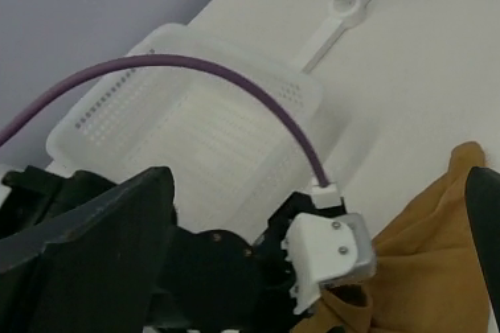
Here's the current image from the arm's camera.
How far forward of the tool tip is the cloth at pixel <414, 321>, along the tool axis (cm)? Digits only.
8.7
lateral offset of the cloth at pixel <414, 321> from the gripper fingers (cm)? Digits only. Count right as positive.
9.2
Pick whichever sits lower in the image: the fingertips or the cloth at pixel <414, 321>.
the cloth at pixel <414, 321>
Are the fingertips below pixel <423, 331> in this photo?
no
